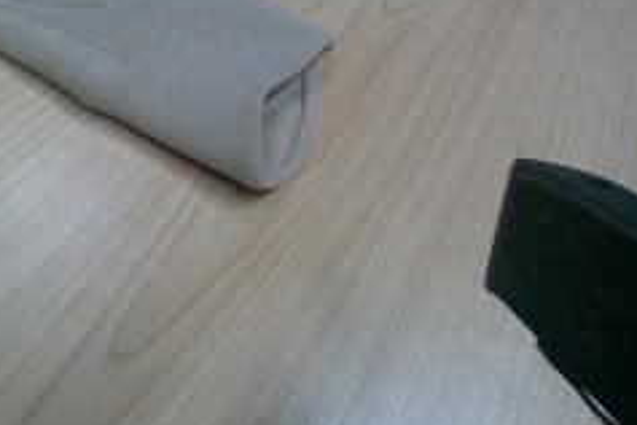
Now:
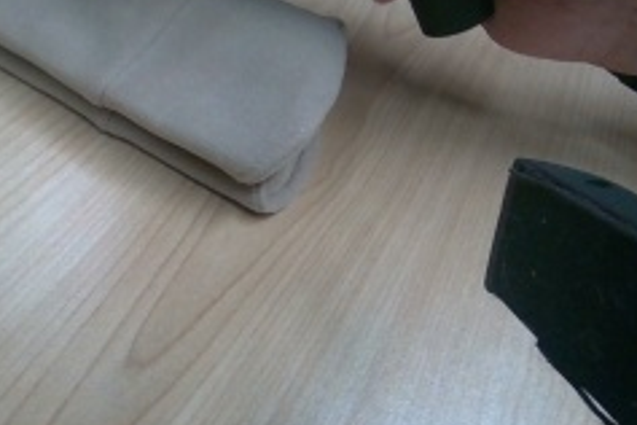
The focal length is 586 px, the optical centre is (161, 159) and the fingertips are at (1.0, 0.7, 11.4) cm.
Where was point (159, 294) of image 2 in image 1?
[144, 283]
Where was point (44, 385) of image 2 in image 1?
[18, 380]
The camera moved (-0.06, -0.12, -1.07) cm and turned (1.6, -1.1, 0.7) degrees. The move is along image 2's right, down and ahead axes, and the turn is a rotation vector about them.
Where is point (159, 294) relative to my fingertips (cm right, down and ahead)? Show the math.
Same point in image 1: (144, 283)
Lens distortion: small
With the camera's turn undone = (144, 283) rotated by (-1.6, 1.1, -0.7) degrees = (157, 300)
Shift in y = 300 - 294 = 6 px, too small to triangulate
Depth by eye ≈ 15.0 cm
Right of the camera = (x - centre x) × depth / focal length = (159 - 161) × 15.0 / 586 = -0.1 cm
Down from the camera = (y - centre y) × depth / focal length = (294 - 159) × 15.0 / 586 = 3.5 cm
From the fingertips = (right, down, depth) - fingertips = (-0.1, 3.5, 15.0) - (1.0, 0.7, 11.4) = (-1.1, 2.8, 3.6) cm
Between the fingers? no
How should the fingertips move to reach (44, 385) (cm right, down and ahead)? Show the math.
Same point in image 1: (18, 380)
Lens distortion: small
With the camera's turn undone = (18, 380) rotated by (-1.6, 1.1, -0.7) degrees = (31, 400)
Shift in y = 400 - 385 = 15 px
Pixels from centre = 400 - 159 = 241 px
Depth = (focal length × move down - pixels from centre × move ahead) / shift = (586 × (-0.12) - 241 × (-1.07)) / 15 = (-70.32 - (-257.87)) / 15 = 187.55 / 15 = 12.5 cm
Right of the camera = (x - centre x) × depth / focal length = (44 - 161) × 12.5 / 586 = -2.5 cm
Down from the camera = (y - centre y) × depth / focal length = (385 - 159) × 12.5 / 586 = 4.8 cm
From the fingertips = (right, down, depth) - fingertips = (-2.5, 4.8, 12.5) - (1.0, 0.7, 11.4) = (-3.5, 4.1, 1.1) cm
Between the fingers? no
